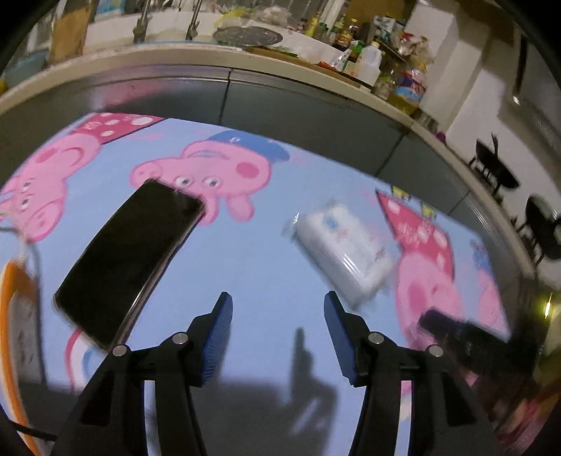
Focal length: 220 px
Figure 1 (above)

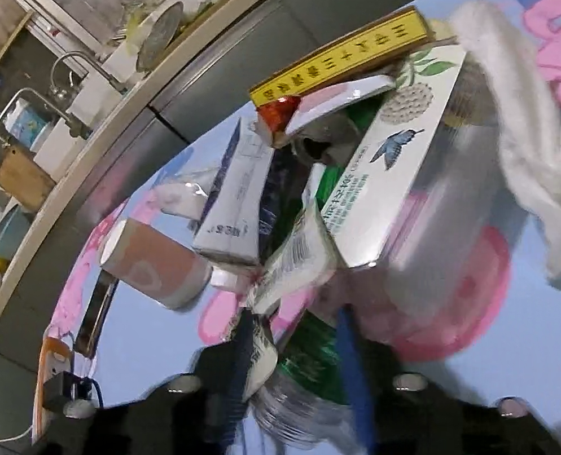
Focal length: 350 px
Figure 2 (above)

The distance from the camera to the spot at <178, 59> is 674 mm.
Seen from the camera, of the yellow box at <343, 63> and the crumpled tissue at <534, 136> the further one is the yellow box.
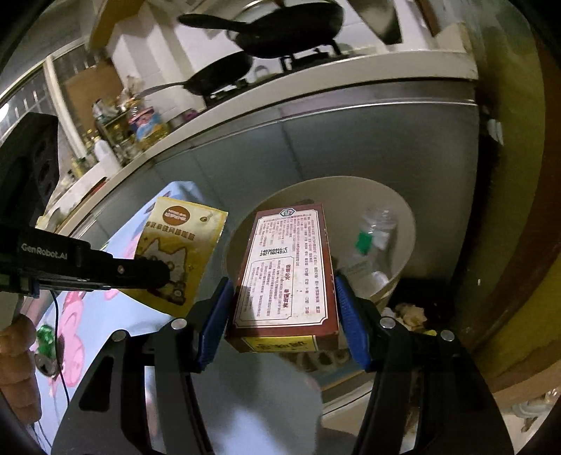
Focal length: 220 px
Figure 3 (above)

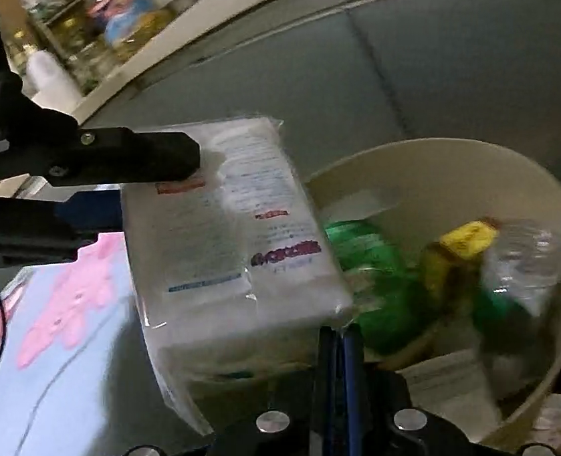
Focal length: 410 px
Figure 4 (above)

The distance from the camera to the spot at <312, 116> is 518 mm.
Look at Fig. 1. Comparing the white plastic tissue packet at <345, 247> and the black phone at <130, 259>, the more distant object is the white plastic tissue packet.
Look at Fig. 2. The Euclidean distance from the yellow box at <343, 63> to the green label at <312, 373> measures 158 mm.
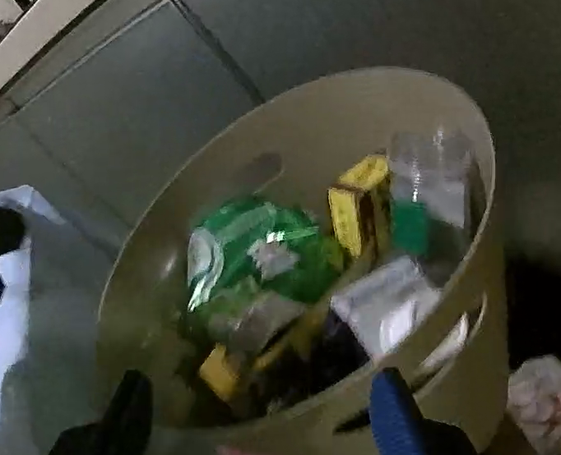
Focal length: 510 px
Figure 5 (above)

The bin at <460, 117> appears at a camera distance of 218 mm.
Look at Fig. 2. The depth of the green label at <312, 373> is 126 mm.
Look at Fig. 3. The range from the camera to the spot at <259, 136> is 444 mm.
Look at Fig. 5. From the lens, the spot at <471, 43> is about 334 mm away.
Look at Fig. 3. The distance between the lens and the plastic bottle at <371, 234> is 230 mm.
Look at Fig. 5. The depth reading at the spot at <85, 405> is 211 mm.
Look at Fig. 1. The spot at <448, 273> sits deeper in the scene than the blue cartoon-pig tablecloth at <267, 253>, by 78 mm.
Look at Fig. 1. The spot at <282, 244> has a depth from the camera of 211 mm.
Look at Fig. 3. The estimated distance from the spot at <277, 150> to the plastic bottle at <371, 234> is 300 mm.
